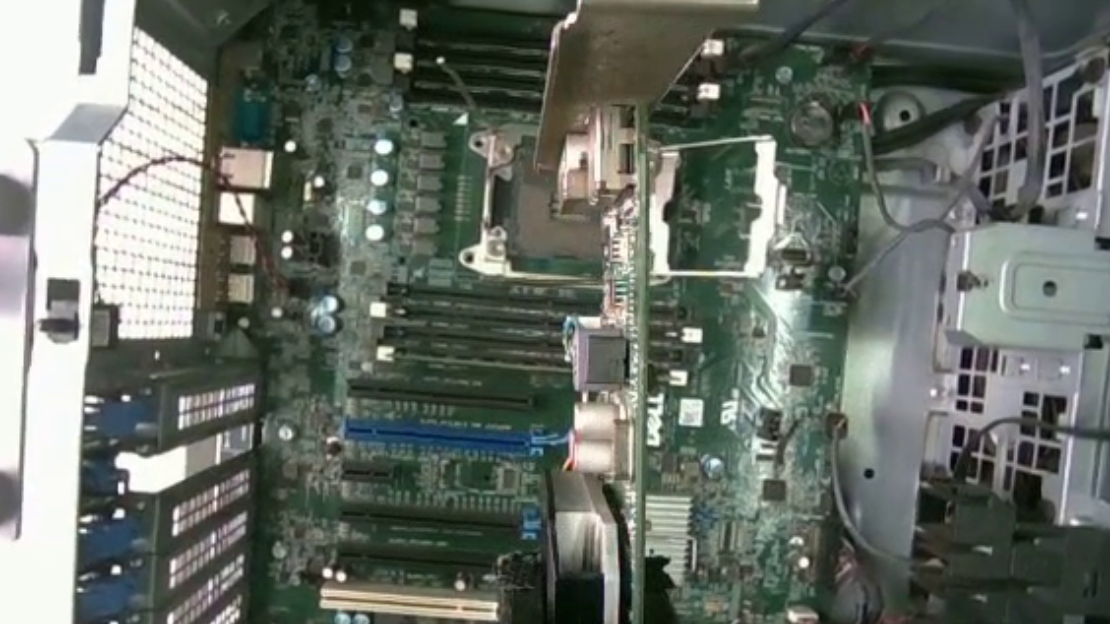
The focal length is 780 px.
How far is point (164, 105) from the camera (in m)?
0.296
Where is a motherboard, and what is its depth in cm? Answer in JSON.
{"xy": [418, 290], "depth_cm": 37.3}
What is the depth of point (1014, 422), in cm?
33.6
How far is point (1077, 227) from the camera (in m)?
0.317
